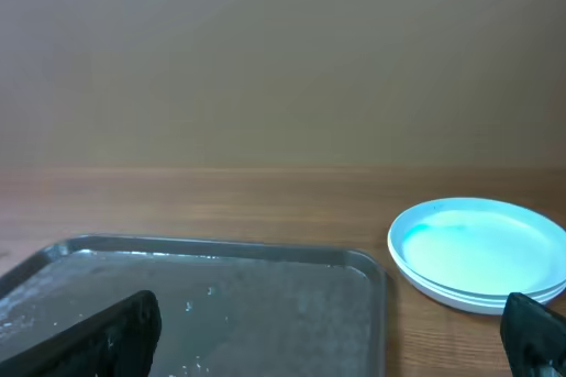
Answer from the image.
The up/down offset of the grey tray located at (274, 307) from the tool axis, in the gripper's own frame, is 18.4 cm down.
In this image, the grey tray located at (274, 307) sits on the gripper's left.
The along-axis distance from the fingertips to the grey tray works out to 18.8 cm.
